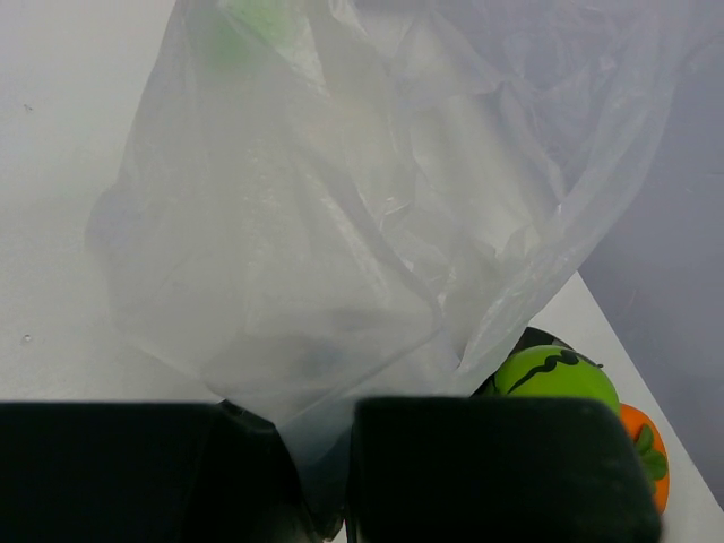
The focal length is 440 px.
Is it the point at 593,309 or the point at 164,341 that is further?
the point at 593,309

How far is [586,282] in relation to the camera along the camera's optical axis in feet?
1.76

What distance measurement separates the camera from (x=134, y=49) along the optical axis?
28.7 cm

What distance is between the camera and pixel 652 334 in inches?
20.07

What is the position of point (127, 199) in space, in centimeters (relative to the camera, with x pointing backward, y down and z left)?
(-26.2, -4.7, 13.7)

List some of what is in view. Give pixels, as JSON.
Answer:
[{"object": "clear crinkly plastic bag", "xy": [341, 226]}]

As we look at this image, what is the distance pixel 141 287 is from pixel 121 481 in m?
0.22

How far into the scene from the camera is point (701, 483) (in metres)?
0.46

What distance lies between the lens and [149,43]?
0.30 m

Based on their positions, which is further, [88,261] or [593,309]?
[593,309]

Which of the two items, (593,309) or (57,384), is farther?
(593,309)

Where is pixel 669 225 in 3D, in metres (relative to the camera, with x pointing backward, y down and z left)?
(-0.460, -0.056, -0.328)

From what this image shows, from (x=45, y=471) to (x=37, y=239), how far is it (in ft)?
0.73

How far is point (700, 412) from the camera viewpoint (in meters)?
0.51

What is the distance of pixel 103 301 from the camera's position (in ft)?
0.72

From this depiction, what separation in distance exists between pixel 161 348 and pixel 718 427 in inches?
23.44

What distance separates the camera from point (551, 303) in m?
0.42

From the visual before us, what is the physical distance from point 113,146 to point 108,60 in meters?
0.07
